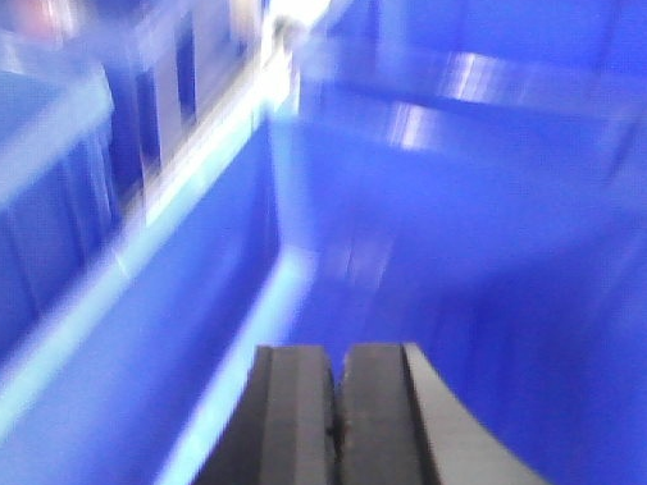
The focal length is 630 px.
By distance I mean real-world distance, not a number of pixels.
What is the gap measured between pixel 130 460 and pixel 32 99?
1.070 feet

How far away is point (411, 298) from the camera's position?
62.6cm

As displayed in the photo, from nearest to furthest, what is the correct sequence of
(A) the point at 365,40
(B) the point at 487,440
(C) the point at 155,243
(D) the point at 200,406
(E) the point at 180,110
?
1. (B) the point at 487,440
2. (C) the point at 155,243
3. (D) the point at 200,406
4. (E) the point at 180,110
5. (A) the point at 365,40

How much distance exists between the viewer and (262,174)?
56.4 centimetres

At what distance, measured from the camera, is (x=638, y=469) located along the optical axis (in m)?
0.399

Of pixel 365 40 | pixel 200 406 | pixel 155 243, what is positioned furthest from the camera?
pixel 365 40

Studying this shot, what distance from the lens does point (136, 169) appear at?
2.079 ft

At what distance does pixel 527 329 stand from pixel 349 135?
9.89 inches

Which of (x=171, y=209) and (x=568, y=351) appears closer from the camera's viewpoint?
(x=171, y=209)

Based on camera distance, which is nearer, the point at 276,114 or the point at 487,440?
the point at 487,440

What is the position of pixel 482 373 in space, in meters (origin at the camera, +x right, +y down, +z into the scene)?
(0.142, 0.117, 0.575)

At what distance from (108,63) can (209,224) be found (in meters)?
0.214

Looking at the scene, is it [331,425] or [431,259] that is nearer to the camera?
[331,425]

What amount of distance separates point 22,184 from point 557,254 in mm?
426

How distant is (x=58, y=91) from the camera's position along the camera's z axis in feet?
1.827

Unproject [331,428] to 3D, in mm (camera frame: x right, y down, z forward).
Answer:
(1, 26, 92)

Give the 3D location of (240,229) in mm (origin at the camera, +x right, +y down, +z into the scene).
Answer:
(-73, -11, 554)

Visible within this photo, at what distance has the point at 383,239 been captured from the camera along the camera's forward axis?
596 millimetres

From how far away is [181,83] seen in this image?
0.674 metres

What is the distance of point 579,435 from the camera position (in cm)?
52.6

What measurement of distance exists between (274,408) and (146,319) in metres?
0.348

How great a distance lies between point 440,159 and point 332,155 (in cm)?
9.5

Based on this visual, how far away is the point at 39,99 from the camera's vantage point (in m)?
0.567
